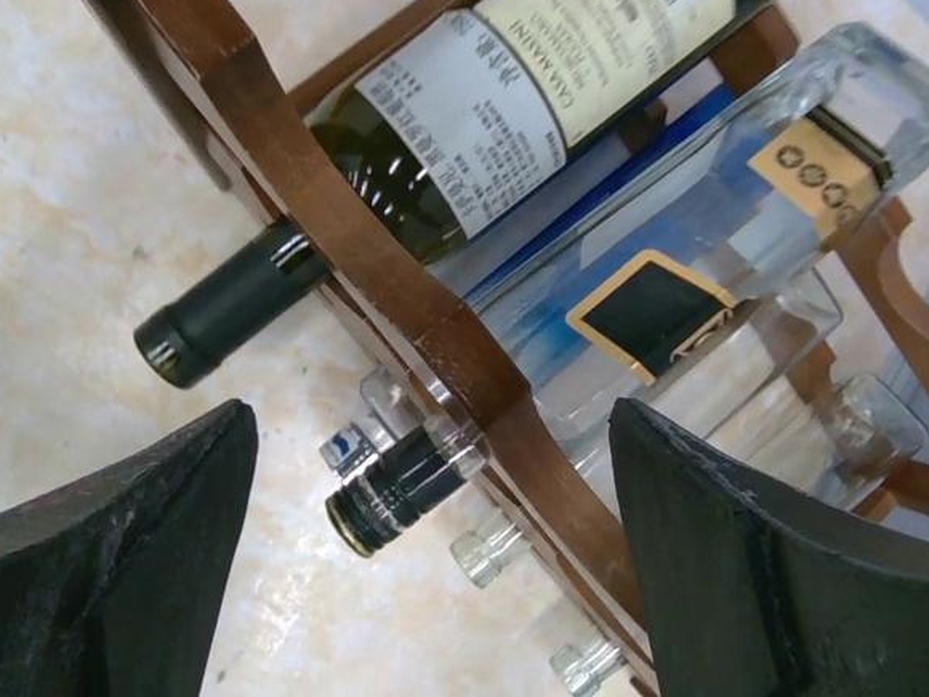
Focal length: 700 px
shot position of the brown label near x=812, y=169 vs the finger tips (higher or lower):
higher
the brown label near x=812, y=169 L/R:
right
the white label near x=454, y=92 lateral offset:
right by 0.2 inches
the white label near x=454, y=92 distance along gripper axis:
4.6 inches
